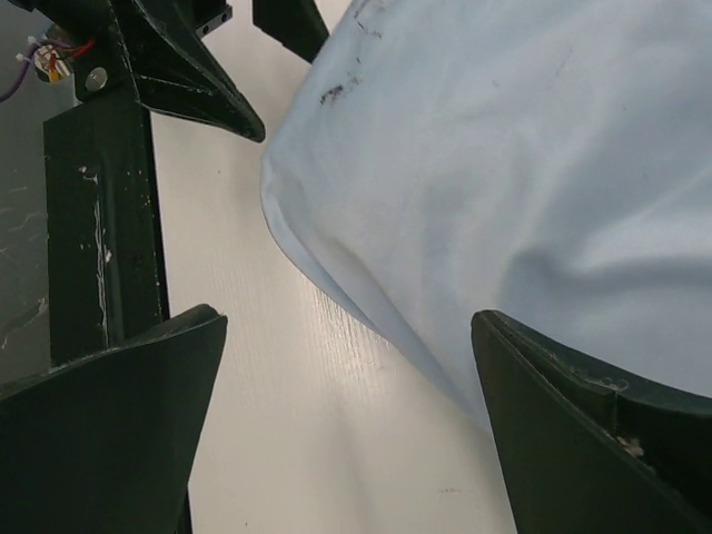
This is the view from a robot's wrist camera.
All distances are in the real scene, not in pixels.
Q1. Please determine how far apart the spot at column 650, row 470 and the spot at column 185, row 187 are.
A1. 17.0 inches

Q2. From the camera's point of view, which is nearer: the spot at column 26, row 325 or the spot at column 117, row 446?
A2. the spot at column 117, row 446

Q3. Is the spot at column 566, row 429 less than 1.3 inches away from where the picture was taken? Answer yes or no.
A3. no

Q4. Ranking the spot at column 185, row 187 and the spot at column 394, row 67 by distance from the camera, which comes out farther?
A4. the spot at column 185, row 187

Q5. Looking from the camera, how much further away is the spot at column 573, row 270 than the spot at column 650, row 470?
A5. 3.1 inches

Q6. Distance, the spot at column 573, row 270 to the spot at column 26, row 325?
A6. 20.2 inches

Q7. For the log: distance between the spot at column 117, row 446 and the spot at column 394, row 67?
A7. 6.3 inches

